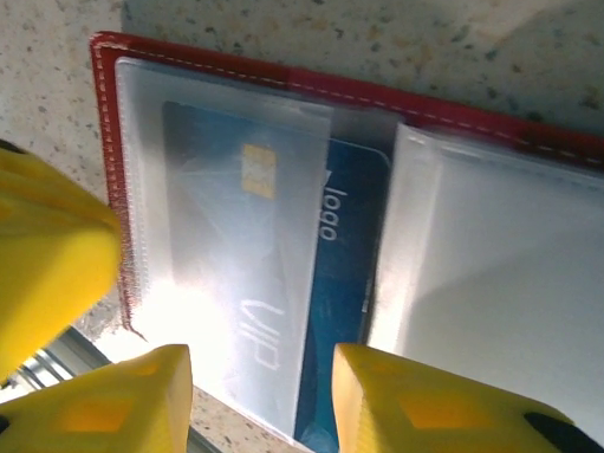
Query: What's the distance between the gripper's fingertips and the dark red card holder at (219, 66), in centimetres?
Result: 6.3 cm.
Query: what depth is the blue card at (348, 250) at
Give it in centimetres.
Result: 9.1 cm.
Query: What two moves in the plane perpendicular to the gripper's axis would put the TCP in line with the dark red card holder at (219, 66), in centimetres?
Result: 0.9 cm left; 5.3 cm up.
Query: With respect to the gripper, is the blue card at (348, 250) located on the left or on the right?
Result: Right.
